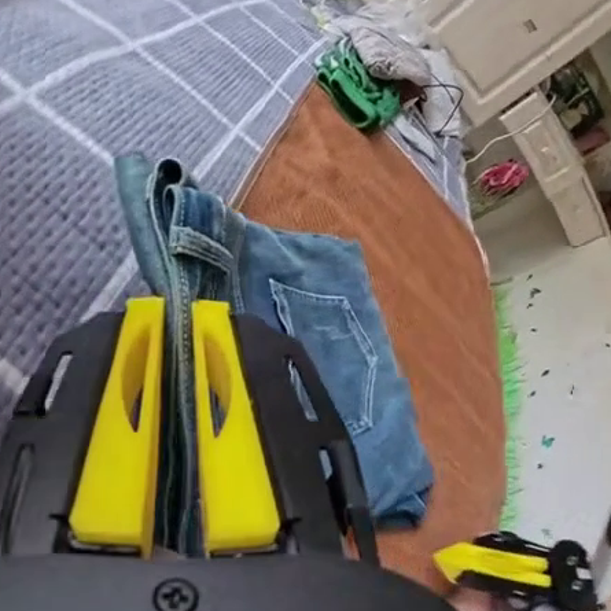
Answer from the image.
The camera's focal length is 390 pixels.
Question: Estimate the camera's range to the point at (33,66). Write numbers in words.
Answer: thirty-five centimetres

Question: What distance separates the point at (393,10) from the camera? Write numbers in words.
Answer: one hundred fifty-six centimetres

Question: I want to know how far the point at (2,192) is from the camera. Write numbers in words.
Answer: twenty-eight centimetres

